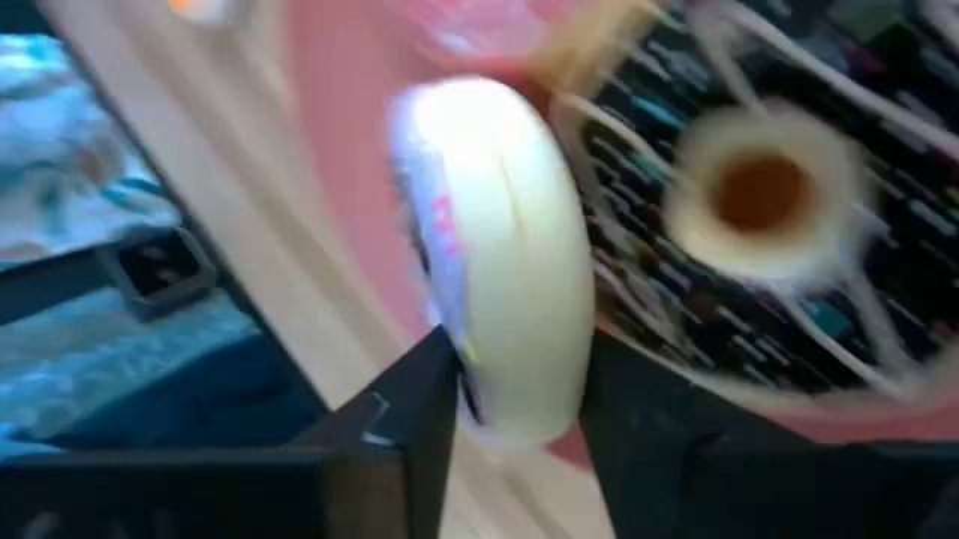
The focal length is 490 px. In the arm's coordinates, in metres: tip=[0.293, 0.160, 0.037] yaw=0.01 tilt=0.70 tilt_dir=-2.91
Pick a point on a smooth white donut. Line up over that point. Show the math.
Smooth white donut: at (502, 322)
Spot straight below the gripper: (521, 349)
Error right in the image ≈ 0.007 m (measured parallel to the ground, though from here the point appears left of the landing spot)
Error up in the image ≈ 0.020 m
Image right, in the arm's axes = (cos(yaw), sin(yaw)) = (cos(0.01), sin(0.01)) = (1.000, 0.010)
Image up, in the arm's axes = (-sin(yaw), cos(yaw)) = (-0.010, 1.000)
Move = error right · image right + error up · image up = 0.007 · (1.000, 0.010) + 0.020 · (-0.010, 1.000) = (0.007, 0.020) m
Target = tip + move = (0.293, 0.160) + (0.007, 0.020) = (0.300, 0.180) m
Distance to move = √(0.007² + 0.020²) = 0.021 m
Lined up before moving (within 0.02 m)? 0.021 ≥ 0.02, so no
